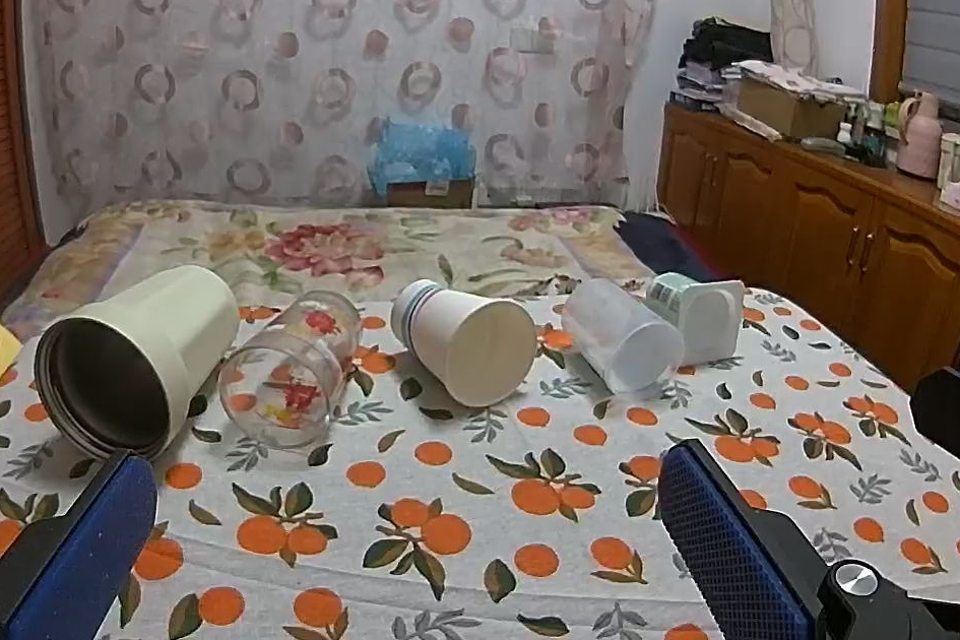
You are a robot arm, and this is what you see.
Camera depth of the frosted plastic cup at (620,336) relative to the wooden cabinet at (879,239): closer.
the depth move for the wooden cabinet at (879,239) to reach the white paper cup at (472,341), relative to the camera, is closer
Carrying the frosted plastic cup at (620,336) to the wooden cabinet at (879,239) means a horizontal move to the right in the frame.
